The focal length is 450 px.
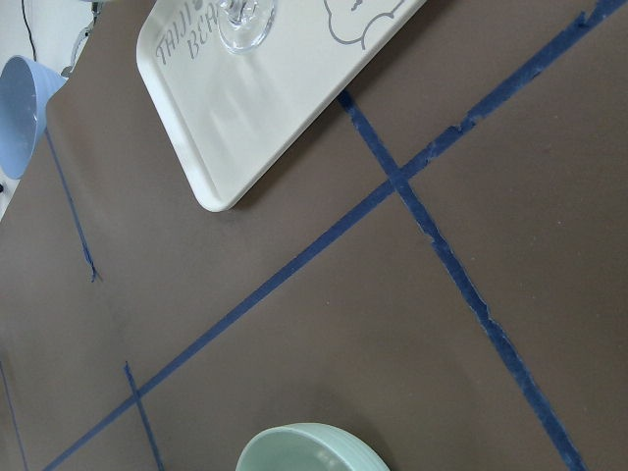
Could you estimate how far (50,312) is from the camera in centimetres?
65.5

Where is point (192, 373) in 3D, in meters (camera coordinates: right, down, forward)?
(-0.121, 0.137, 0.447)

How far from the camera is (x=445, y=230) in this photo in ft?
0.921

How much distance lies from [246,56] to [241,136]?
6.7cm

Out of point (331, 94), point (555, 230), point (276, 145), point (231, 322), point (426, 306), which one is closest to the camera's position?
point (555, 230)

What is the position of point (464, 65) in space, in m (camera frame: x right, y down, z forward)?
(0.089, -0.100, 0.270)

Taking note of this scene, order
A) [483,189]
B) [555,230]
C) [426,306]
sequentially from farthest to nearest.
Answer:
[426,306], [483,189], [555,230]

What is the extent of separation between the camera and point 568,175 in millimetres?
238

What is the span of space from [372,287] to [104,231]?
375 millimetres

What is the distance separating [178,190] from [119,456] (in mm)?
340

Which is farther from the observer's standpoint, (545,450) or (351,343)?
(351,343)

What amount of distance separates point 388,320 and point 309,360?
80 millimetres

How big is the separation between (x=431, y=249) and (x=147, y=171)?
329 mm

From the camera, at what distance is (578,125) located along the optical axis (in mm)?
234

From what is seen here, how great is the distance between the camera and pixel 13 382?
763mm

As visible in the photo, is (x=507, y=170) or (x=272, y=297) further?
(x=272, y=297)

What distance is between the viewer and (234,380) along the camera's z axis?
1.341 ft

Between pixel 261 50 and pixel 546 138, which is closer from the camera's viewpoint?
pixel 546 138

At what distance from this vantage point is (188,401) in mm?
452

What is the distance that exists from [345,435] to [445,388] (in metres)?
0.072

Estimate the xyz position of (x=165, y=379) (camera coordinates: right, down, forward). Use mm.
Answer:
(-157, 153, 477)

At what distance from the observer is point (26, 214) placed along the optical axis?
0.697 m

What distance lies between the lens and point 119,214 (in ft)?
1.716
